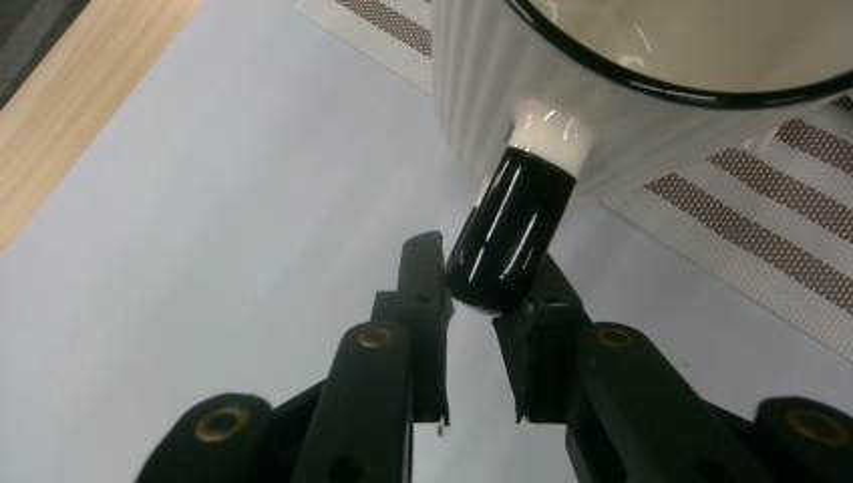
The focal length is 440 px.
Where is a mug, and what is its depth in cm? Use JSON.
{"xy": [596, 91], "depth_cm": 5.5}
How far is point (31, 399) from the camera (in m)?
0.21
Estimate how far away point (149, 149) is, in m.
0.22
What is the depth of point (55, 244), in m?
0.22
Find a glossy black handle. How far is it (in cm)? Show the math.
Location: (514, 220)
Opposite edges: (473, 304), (544, 162)
Apparent size = √((544 − 473)² + (304 − 162)²) = 159 px
Physical size ≈ 2.4 cm
Distance from the camera = focal length × physical size / apparent size = 440 × 2.4 / 159 = 6.6 cm
